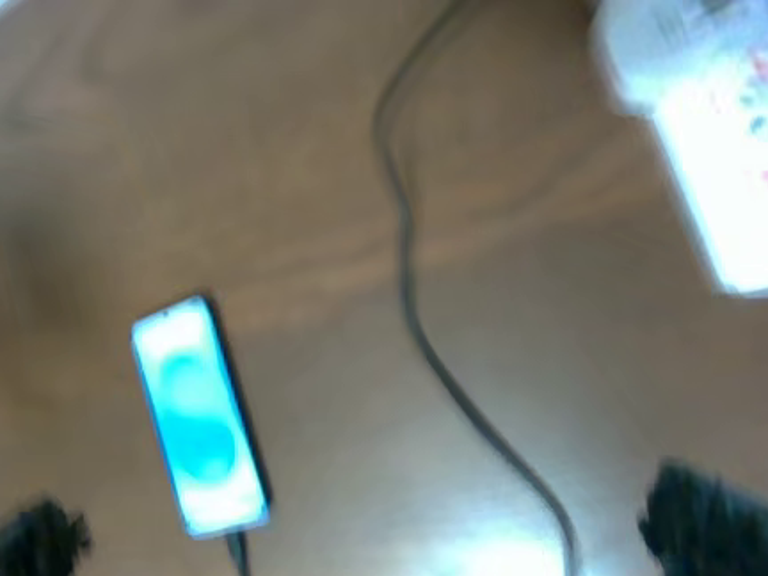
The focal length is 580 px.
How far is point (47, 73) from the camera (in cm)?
47.2
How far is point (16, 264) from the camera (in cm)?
49.1
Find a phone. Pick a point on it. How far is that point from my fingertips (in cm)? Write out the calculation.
Where the fingertips would meet: pixel (334, 529), depth: about 9.5 cm
Phone: pixel (217, 473), depth: about 40.7 cm
Ahead = object depth - fingertip depth = 40.7 - 9.5 = 31.2 cm
Right of the fingertips: about -8.3 cm
Down from the fingertips: about 7.6 cm
Total distance = sqrt(ahead^2 + right^2 + down^2) = sqrt(31.2^2 + (-8.3)^2 + 7.6^2) = 33.2 cm
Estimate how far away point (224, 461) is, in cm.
40.4
